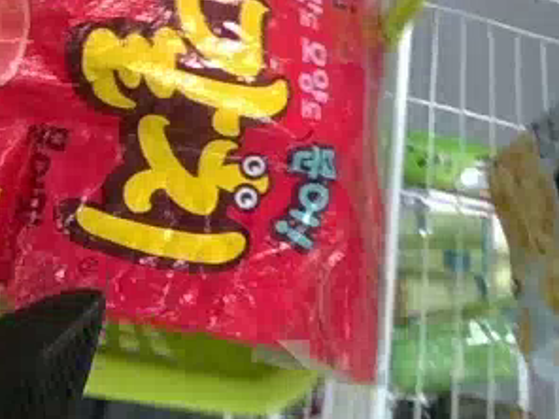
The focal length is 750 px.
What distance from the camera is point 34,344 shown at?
0.498 feet

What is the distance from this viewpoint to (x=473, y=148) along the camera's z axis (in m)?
0.784

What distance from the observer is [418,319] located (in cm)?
73.0

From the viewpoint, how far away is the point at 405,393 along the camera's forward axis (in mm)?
732

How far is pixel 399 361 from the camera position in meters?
0.734

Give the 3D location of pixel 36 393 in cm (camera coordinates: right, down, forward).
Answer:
(-4.4, 3.3, 14.8)

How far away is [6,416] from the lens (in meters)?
0.139

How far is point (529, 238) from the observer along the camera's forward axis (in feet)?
1.522

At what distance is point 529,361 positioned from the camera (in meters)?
0.478

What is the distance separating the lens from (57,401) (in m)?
0.157

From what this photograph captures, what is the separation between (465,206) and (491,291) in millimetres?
88

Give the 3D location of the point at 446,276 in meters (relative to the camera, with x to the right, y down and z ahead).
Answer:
(0.162, 0.065, 0.718)

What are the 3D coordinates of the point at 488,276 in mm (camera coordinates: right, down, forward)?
(202, 66, 714)
